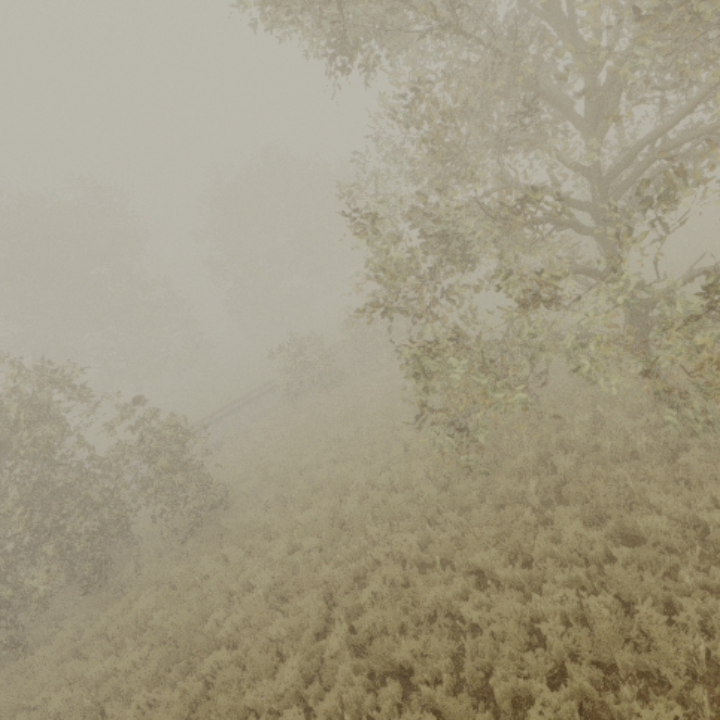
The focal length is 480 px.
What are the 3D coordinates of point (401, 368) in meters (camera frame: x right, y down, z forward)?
(0.77, 0.16, 8.38)

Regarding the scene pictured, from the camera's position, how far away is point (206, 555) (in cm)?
1297

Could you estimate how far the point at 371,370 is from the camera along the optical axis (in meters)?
22.4

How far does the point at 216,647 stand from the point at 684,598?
8561mm

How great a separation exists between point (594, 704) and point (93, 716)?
30.3ft

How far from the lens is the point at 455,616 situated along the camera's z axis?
322 inches

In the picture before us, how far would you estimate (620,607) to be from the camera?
22.0 feet

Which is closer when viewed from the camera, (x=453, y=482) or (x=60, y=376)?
(x=453, y=482)

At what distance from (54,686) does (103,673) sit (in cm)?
124

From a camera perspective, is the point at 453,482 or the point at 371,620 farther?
the point at 453,482

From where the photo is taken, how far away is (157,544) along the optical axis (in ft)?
50.9

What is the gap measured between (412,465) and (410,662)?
210 inches

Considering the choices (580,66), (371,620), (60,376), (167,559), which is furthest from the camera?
(167,559)

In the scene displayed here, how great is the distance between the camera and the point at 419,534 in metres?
10.2

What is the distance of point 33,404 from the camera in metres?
13.5

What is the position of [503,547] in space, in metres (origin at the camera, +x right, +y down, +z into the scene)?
(2.68, 3.48, 8.68)

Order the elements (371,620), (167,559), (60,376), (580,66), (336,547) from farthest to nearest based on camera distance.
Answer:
(167,559), (60,376), (336,547), (371,620), (580,66)

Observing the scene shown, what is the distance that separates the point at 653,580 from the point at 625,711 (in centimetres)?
177

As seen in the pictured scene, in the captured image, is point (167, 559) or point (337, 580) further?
point (167, 559)

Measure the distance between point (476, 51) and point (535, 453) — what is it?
8459 mm

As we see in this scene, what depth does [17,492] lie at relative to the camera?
12358mm
